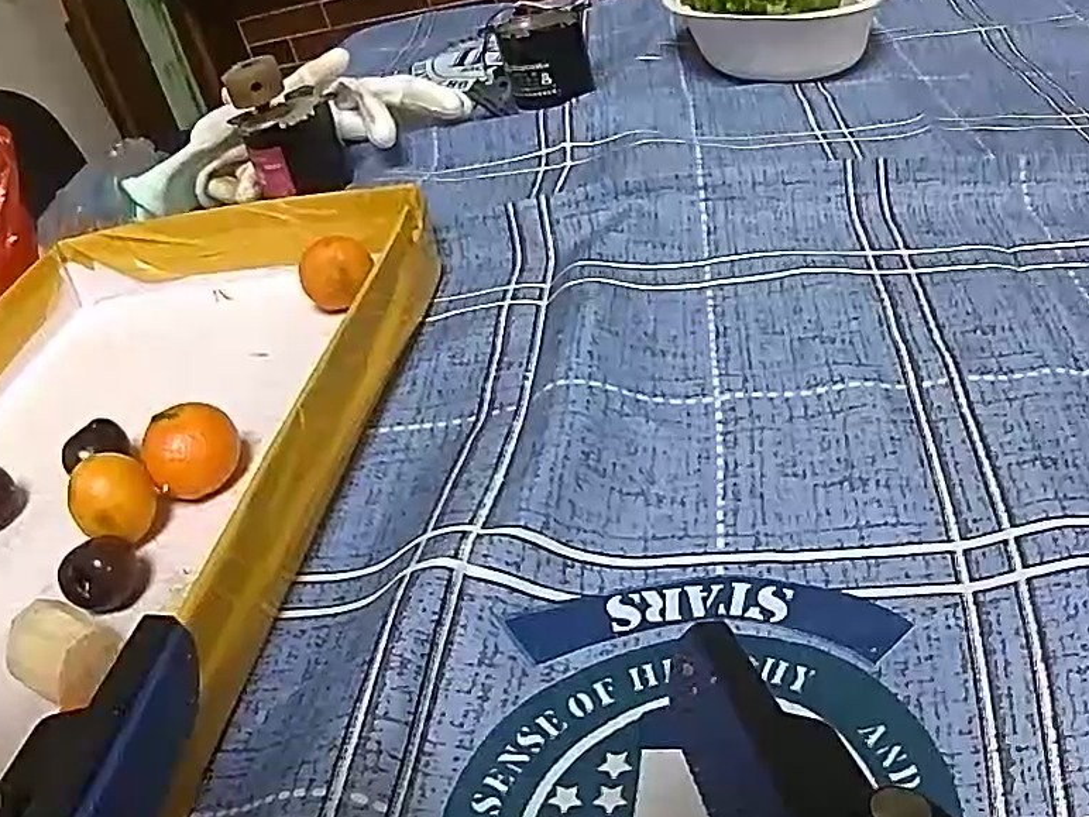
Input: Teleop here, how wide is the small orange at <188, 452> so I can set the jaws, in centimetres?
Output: Best guess: 3.7 cm.
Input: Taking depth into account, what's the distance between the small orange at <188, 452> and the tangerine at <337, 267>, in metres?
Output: 0.116 m or so.
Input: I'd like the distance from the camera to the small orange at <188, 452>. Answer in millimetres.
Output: Somewhere near 297 mm.
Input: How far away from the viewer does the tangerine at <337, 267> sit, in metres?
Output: 0.372 m.
